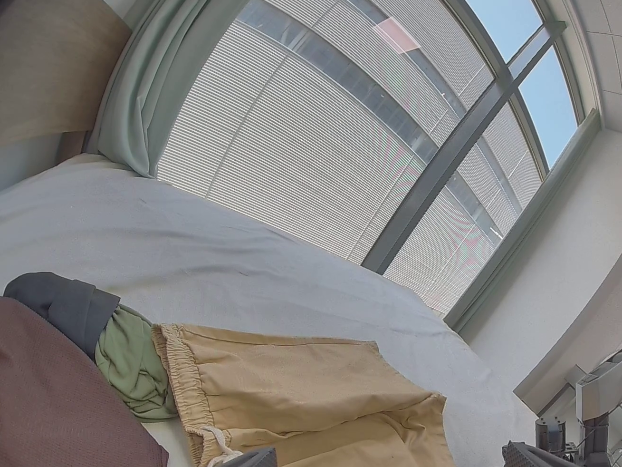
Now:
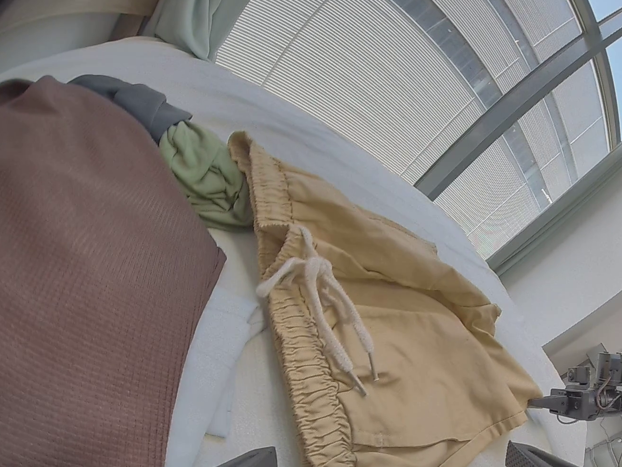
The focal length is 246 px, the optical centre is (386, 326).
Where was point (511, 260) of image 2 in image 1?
[475, 304]
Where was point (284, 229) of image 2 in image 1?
[201, 436]
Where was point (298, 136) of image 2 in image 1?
[232, 262]
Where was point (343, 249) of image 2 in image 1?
[257, 427]
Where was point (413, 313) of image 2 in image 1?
[340, 448]
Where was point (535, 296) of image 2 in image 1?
[502, 338]
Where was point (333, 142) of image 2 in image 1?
[272, 250]
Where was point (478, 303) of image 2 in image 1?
[414, 403]
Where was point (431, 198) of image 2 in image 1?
[385, 265]
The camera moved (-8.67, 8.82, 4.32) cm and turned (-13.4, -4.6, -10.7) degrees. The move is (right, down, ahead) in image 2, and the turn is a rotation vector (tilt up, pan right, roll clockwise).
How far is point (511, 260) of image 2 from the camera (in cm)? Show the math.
Same point in image 1: (475, 304)
Lens distortion: too large to triangulate
Depth by eye ≈ 193.6 cm
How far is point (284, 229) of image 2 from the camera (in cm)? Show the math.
Same point in image 1: (201, 436)
Lens distortion: too large to triangulate
Depth by eye ≈ 15.6 cm
